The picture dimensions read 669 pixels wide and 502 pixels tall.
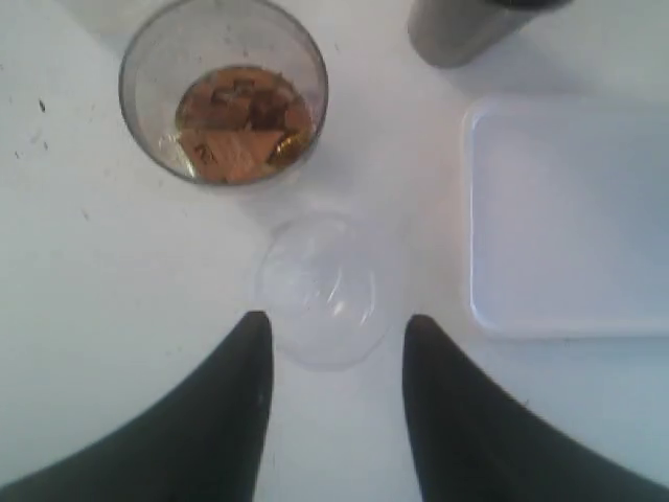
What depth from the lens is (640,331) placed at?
0.374m

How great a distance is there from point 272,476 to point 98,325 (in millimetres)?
154

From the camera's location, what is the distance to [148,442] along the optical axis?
0.068 meters

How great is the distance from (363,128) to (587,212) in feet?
0.569

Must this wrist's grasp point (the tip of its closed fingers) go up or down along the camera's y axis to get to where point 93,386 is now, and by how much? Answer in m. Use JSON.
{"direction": "down", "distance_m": 0.070}

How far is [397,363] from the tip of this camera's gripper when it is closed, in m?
0.250

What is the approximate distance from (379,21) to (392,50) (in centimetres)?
2.3

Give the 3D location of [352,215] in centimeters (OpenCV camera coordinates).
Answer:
(1.4, -0.9, 36.1)

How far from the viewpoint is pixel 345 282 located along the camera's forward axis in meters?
0.358

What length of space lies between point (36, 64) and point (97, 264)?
141mm

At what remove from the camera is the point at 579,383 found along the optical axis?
37.0cm

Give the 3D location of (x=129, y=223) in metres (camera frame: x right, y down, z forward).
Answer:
(-0.137, -0.003, 0.350)

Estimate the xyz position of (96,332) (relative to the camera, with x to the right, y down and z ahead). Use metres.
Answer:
(-0.157, 0.069, 0.344)

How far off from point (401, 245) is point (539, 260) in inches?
3.93

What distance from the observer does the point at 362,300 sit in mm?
359

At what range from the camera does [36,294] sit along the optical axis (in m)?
0.343

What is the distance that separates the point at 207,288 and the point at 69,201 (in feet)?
0.355

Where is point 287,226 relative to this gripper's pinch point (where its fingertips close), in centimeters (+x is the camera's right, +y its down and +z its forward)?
(-3.3, -3.5, 23.7)

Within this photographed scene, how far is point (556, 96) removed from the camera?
1.238 feet

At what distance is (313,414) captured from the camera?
35.3 centimetres

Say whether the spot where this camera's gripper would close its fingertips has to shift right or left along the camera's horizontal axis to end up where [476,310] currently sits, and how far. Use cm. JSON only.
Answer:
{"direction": "right", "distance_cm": 10.0}

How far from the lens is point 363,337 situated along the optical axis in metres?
0.358
